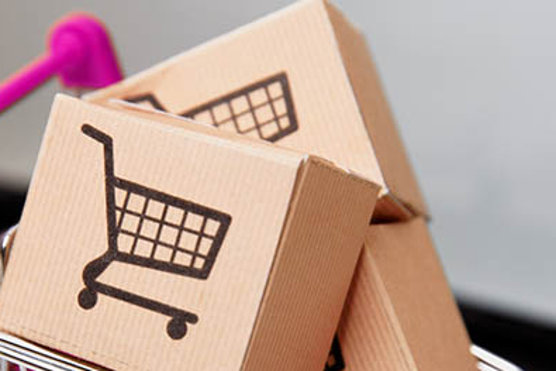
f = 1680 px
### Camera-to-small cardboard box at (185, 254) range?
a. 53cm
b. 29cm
b

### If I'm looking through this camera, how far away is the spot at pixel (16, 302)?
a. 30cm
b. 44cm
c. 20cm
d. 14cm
a

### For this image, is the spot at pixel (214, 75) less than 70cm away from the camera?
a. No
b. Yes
b

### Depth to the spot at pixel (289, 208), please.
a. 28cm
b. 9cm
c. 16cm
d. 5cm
a

